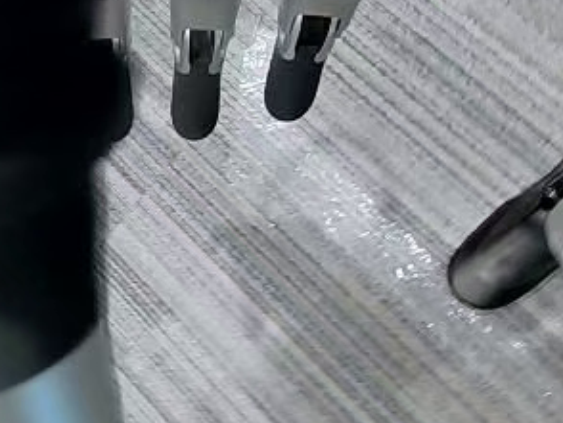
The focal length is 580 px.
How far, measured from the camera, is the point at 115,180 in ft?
2.117

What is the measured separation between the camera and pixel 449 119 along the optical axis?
60.8 centimetres

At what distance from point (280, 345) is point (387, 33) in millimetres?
332

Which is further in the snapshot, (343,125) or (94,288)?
(343,125)

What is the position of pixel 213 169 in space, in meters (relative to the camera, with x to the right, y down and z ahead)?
(-0.072, -0.047, 0.627)

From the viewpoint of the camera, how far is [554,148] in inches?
23.67

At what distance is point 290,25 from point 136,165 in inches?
21.06

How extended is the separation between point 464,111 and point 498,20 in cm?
9.1

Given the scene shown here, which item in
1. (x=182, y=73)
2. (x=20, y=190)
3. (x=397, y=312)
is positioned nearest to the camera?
(x=20, y=190)

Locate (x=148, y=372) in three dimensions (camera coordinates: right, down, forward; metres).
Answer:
(-0.147, 0.180, 0.635)

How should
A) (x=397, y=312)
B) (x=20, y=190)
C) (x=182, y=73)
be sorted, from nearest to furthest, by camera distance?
(x=20, y=190)
(x=182, y=73)
(x=397, y=312)

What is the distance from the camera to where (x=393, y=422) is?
61.3 cm

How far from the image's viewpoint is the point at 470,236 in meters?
0.598

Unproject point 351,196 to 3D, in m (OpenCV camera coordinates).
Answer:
(0.068, -0.016, 0.610)

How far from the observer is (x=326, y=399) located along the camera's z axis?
618 mm

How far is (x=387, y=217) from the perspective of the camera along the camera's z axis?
0.607 meters

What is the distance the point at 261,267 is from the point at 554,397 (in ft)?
0.953

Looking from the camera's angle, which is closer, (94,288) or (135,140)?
(94,288)

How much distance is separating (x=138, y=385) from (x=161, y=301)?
0.101 m

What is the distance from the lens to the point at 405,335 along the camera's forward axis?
0.604m

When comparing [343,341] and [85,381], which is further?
[343,341]

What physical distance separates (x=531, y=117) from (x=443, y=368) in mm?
250

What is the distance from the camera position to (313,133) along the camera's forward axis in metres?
0.615
